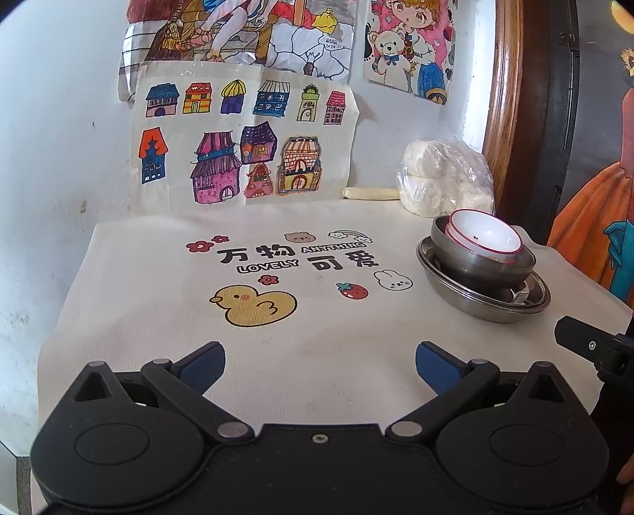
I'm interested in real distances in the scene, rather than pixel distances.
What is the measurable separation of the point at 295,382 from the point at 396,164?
0.528m

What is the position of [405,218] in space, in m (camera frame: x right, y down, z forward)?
(0.151, -0.095, 0.500)

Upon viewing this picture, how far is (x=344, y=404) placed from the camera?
167 mm

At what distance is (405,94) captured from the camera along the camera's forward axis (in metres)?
0.502

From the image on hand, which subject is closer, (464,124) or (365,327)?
(365,327)

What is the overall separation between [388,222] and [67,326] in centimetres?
45.2

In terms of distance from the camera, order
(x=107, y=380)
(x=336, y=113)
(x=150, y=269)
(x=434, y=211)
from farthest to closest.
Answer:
1. (x=434, y=211)
2. (x=336, y=113)
3. (x=150, y=269)
4. (x=107, y=380)

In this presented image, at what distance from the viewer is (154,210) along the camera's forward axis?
15.36 inches

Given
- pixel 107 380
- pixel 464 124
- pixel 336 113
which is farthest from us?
pixel 464 124

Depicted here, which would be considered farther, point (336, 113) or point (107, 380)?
point (336, 113)

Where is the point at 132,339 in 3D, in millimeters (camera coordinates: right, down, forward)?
(-137, 49, 181)

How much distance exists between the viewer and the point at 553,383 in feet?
0.221

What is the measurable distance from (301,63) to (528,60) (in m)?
0.561

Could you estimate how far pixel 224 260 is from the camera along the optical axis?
301 millimetres

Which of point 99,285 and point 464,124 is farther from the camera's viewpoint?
point 464,124

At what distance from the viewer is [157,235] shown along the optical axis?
33.4cm

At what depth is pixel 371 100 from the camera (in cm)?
47.9

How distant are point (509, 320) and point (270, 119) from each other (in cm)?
42.3

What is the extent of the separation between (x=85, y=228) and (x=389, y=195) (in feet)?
1.782

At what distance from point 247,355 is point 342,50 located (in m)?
0.491

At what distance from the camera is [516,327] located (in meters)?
0.249

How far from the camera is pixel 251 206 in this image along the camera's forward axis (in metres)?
0.454

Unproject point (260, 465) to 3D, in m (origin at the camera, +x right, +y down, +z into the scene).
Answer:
(-0.012, 0.038, 0.048)
